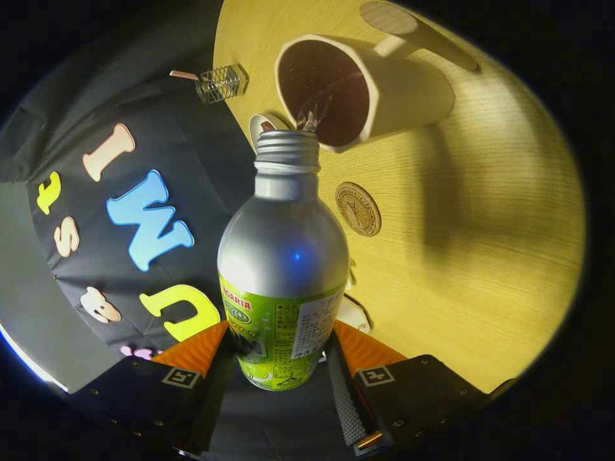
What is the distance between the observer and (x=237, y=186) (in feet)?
2.423

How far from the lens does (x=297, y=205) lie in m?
0.084

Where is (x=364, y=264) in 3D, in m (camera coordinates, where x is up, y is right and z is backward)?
(-0.079, 0.119, -0.422)

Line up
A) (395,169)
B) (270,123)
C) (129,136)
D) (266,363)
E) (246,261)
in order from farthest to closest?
1. (129,136)
2. (270,123)
3. (395,169)
4. (266,363)
5. (246,261)

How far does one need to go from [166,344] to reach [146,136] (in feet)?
3.553

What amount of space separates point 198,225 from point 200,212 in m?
0.056

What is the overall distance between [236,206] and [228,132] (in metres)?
0.349

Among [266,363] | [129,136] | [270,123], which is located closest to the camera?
[266,363]

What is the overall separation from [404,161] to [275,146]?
19.3cm

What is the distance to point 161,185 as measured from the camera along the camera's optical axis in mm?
649

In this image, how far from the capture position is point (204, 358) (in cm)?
7.8

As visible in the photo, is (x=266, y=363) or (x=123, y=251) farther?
(x=123, y=251)

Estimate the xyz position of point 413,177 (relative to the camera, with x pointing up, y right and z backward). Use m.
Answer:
(0.071, 0.124, -0.215)

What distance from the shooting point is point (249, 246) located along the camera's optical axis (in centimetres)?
7.7

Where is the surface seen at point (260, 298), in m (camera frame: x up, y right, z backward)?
(-0.031, -0.018, -0.078)

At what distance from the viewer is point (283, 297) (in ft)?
0.254

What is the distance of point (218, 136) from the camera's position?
69.3cm

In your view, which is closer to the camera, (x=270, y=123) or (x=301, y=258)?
(x=301, y=258)

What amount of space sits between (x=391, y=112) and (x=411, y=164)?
15.3 cm

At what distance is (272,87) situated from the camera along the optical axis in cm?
30.6

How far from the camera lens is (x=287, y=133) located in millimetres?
76

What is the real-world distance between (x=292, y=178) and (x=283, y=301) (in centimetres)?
5.6

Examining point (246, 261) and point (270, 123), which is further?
point (270, 123)
